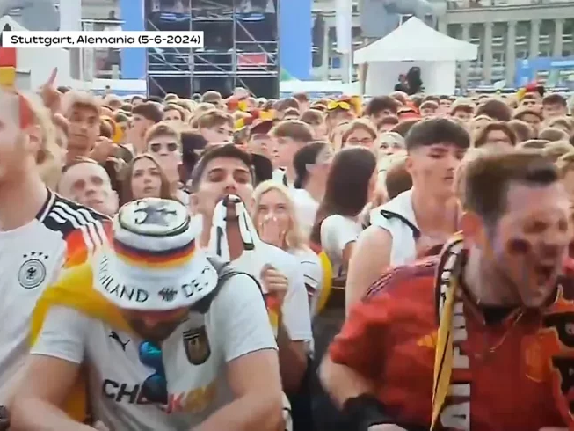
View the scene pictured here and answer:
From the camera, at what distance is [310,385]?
2.97 metres

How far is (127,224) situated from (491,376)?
831 millimetres

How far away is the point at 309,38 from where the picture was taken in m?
21.6

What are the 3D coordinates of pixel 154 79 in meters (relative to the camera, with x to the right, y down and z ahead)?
(-2.22, -2.28, 17.40)

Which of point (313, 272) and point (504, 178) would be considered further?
point (313, 272)

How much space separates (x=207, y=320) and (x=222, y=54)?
1616cm

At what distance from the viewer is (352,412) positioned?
90.8 inches

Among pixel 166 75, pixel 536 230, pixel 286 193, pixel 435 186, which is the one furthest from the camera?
pixel 166 75

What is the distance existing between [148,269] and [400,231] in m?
1.24

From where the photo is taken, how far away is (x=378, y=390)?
7.56ft

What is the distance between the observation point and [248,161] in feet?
12.7

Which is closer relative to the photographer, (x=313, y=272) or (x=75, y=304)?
(x=75, y=304)

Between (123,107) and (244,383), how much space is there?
828 cm

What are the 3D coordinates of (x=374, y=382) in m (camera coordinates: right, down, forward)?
(0.20, 0.37, 2.33)

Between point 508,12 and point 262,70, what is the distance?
106 feet

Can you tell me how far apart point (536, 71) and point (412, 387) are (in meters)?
25.4

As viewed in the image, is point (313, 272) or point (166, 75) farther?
point (166, 75)

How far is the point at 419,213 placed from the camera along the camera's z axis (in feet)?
10.9

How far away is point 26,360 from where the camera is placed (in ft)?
8.09

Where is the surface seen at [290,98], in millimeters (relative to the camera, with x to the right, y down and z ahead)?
(37, -1226, 10930)

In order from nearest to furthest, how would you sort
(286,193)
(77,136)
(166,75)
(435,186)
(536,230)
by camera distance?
(536,230) < (435,186) < (286,193) < (77,136) < (166,75)

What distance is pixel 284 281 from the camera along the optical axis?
10.6 feet

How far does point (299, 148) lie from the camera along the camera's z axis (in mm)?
5883
